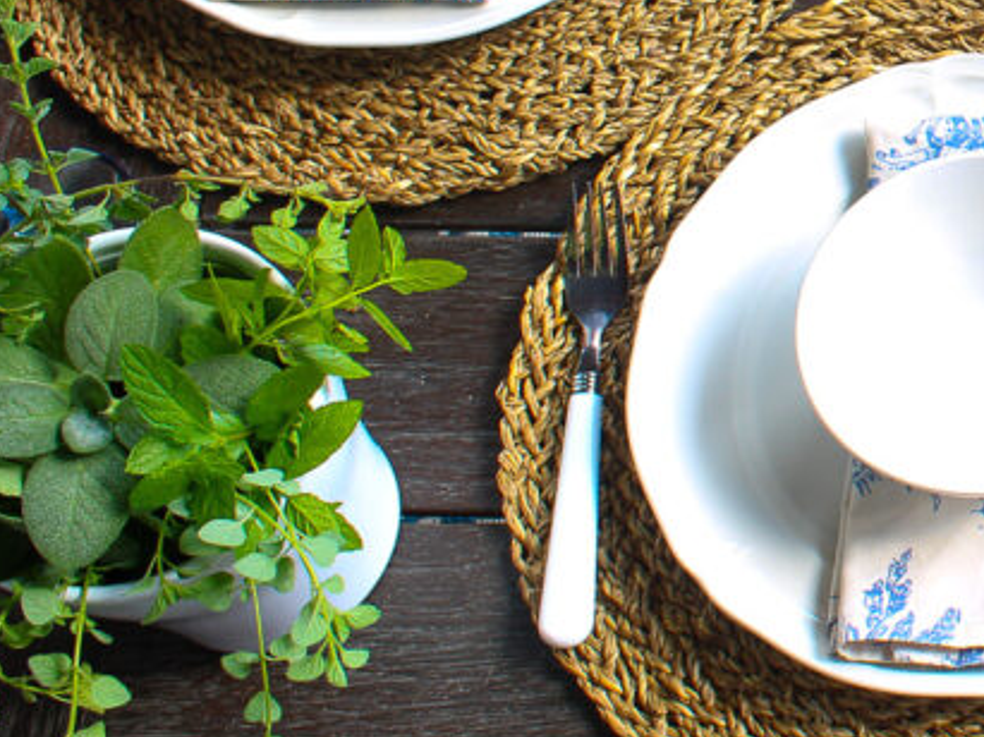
**What's the distance from my viewpoint to the white dinner plate @ <788, 463> in meters? A rough figure will do. Use a full sentence.**
Measured from the camera, the white dinner plate @ <788, 463> is 1.06 m away.

**dist the white dinner plate @ <788, 463> to the silver fork @ <582, 422> in meters? A rough figure will do. Use a full sentence.**
The real-world distance between the white dinner plate @ <788, 463> and the silver fork @ <582, 422> is approximately 0.08 m.

**What's the depth to the silver fork @ <582, 422> in meters? A rough figure will do. Use a full sentence.**
The silver fork @ <582, 422> lies at roughly 1.08 m from the camera.

**Please tell me the depth of the spot at <29, 434> as seen from the camera. Give it in meters. A rough figure will do. Use a full sentence.**
Along the camera's viewing axis, the spot at <29, 434> is 0.95 m out.

**What's the depth to the spot at <757, 482> in meters? A rough figure will do. Use a full sentence.**
The spot at <757, 482> sits 1.06 m from the camera.

